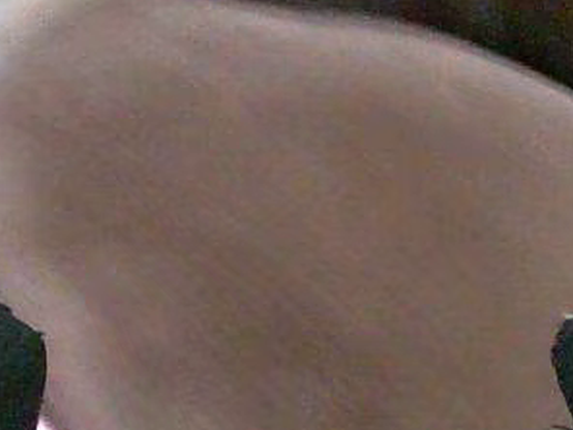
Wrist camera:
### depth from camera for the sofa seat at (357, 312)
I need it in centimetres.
Approximately 37.6 centimetres.

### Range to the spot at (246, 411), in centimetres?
Depth: 33.7 centimetres.

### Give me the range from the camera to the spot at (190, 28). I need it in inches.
Close to 22.7 inches.

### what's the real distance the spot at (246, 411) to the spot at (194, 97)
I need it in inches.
~8.7 inches

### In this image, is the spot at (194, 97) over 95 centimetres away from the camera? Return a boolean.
false

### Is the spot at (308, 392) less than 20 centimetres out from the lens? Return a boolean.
false

